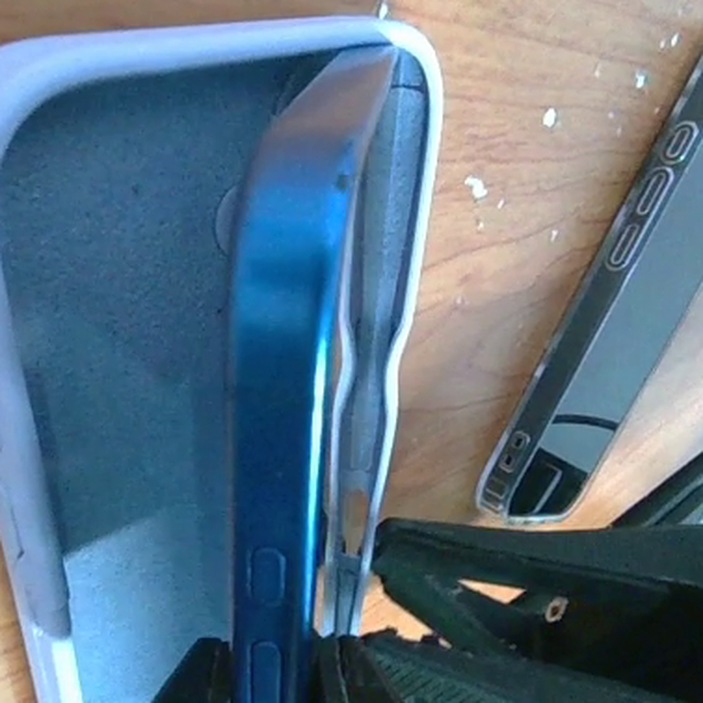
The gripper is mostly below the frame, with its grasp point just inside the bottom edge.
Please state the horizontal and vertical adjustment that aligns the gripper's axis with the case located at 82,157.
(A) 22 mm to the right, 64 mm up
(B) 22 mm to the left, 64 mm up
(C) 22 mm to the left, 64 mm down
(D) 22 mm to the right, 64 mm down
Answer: (B)
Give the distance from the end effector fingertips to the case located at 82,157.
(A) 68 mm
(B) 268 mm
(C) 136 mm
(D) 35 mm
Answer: (A)
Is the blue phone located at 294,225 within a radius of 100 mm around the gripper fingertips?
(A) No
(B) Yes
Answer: (B)
